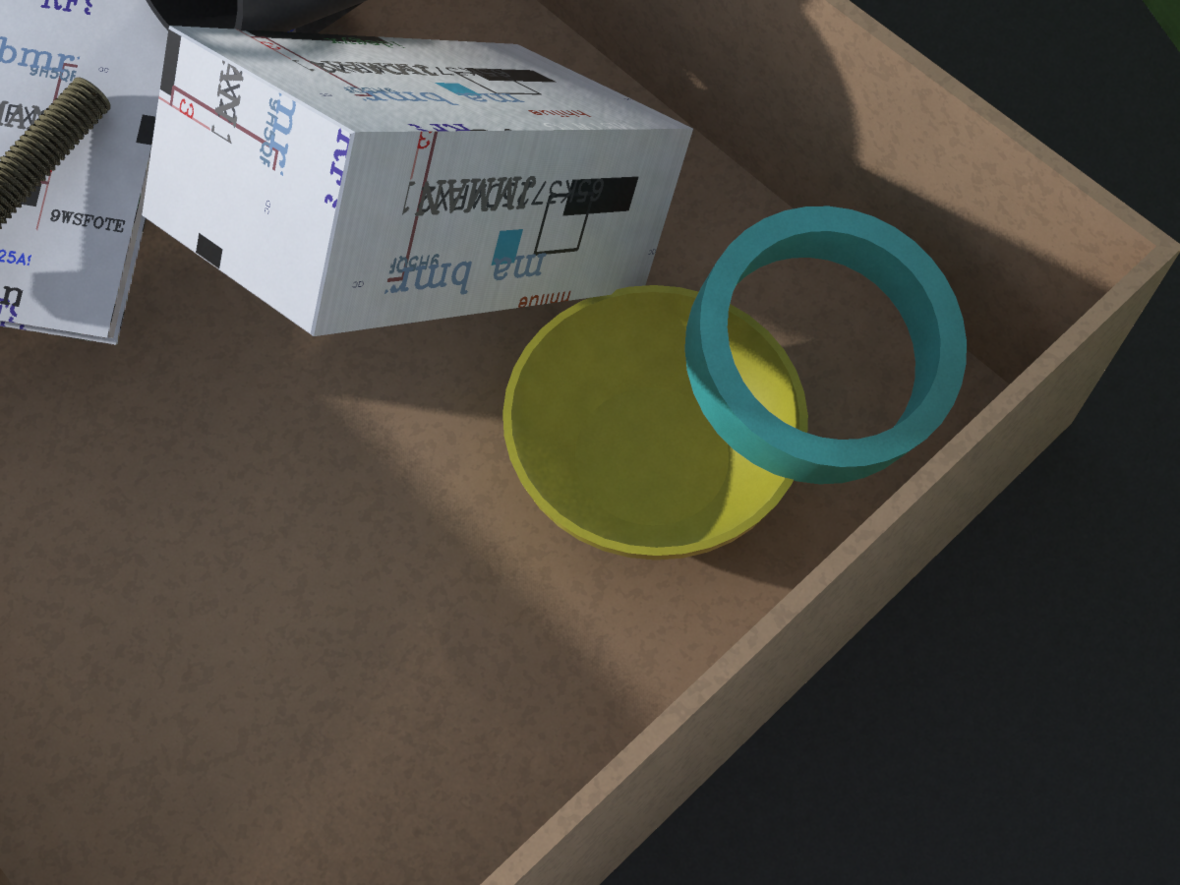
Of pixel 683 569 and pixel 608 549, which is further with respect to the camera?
pixel 683 569

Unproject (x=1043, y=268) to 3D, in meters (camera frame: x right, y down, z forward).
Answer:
(0.158, -0.060, 0.508)

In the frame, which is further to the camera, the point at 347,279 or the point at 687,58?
the point at 687,58

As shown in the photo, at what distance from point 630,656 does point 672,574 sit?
0.114ft

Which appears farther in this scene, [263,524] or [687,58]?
[687,58]

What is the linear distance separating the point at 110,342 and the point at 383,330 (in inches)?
4.26

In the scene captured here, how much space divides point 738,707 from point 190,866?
0.637 ft

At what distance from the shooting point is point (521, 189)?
479 millimetres

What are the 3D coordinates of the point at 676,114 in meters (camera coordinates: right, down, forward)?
(0.037, -0.141, 0.630)

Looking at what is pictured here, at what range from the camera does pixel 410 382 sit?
571 millimetres

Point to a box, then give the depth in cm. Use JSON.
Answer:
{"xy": [404, 174], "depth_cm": 43.6}

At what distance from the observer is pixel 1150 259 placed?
45.6 centimetres

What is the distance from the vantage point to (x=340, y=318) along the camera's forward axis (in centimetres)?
44.6

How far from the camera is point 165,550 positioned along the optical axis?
53.9 centimetres

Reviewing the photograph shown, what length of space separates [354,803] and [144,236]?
25.5 cm

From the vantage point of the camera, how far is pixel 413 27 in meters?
0.652

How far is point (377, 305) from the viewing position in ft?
1.493

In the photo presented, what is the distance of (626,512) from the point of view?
541mm

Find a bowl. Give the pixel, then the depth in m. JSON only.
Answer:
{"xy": [641, 427], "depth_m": 0.557}
